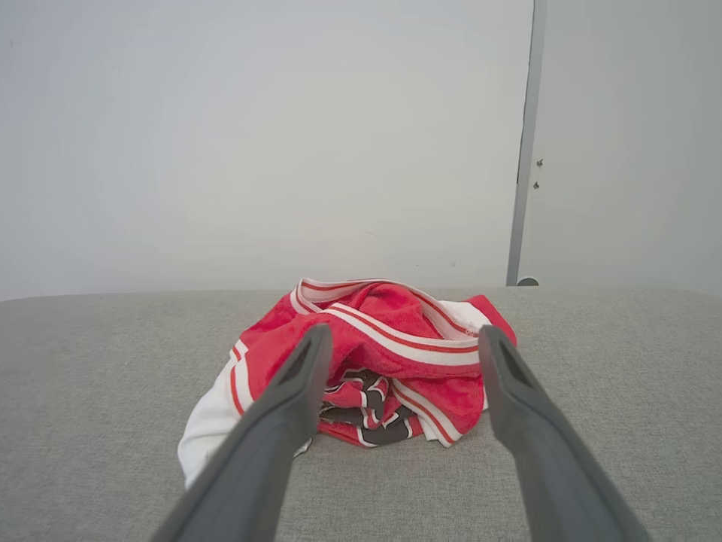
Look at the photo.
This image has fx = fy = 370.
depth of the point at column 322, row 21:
54 cm
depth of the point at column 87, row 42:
59 cm
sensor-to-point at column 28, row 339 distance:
44 cm
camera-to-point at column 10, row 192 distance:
70 cm
